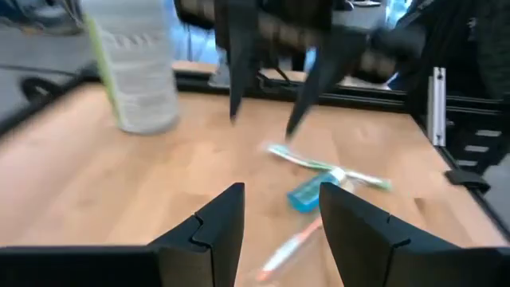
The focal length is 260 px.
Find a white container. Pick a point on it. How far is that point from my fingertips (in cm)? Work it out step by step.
Where the fingertips would meet: pixel (281, 191), depth ≈ 11.0 cm
White container: pixel (128, 24), depth ≈ 33.0 cm
Forward = object depth − fingertip depth = 33.0 − 11.0 = 22.0 cm
Right of the fingertips ≈ -17.5 cm
Down from the fingertips ≈ -17.6 cm
Total distance = √(forward² + right² + down²) = √(22.0² + (-17.5)² + (-17.6)²) = 33.2 cm
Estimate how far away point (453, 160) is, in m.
0.43
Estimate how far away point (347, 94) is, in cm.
57.2
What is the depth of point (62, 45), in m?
3.05
